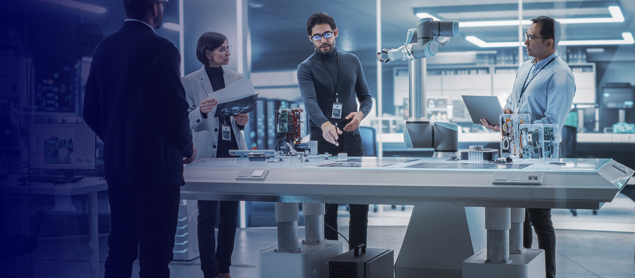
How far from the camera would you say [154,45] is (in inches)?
62.9

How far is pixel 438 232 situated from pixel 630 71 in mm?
3890

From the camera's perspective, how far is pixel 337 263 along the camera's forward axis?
2197mm

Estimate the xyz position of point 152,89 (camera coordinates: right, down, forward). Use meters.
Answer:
(-0.53, -0.16, 1.60)

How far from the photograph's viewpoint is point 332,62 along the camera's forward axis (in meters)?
2.83

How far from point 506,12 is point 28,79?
4.80 meters

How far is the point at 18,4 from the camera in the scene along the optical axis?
5.31 ft

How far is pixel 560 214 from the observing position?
491 cm

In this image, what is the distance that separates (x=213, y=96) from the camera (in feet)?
7.46

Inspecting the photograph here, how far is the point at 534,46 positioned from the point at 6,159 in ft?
8.12

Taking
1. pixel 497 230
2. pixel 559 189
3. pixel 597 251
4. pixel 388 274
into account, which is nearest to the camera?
pixel 559 189

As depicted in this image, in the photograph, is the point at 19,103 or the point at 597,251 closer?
the point at 19,103

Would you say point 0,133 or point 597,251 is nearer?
point 0,133

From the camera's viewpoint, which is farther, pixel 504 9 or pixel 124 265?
pixel 504 9

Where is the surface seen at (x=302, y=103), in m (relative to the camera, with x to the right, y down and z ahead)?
(-0.16, -0.37, 5.21)

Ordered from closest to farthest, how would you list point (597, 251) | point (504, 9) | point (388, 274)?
1. point (388, 274)
2. point (597, 251)
3. point (504, 9)

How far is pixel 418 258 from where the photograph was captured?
8.16 ft

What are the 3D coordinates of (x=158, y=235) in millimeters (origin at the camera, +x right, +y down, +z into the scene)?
(-532, 322, 1660)

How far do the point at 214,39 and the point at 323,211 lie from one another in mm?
1093

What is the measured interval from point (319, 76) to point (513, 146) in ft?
3.74

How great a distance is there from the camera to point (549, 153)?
2.07 metres

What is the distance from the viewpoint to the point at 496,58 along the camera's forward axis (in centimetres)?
560

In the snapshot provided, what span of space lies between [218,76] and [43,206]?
1.32 m
